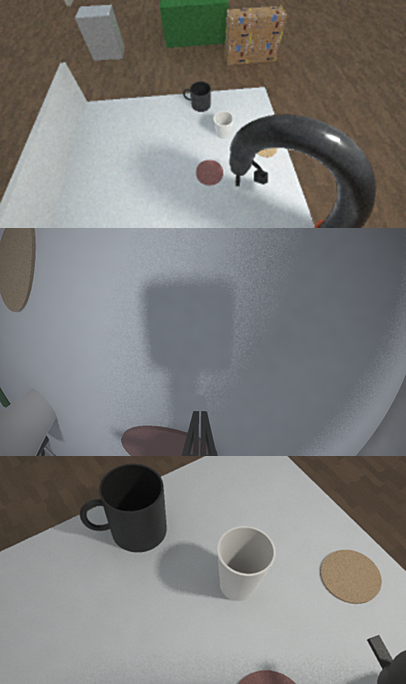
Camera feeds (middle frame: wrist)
Looking through the camera, the surface at (x=241, y=435) is about 5.0 inches away.
As far as I can tell, the coaster near (x=155, y=442) is 5.1 inches from the camera.
From the viewpoint of this photo, the surface at (x=59, y=327) is 3.6 inches away.
The scene depth at the surface at (x=25, y=281) is 2.8 inches.
The z-distance from the camera to the surface at (x=110, y=300) is 3.3 inches.
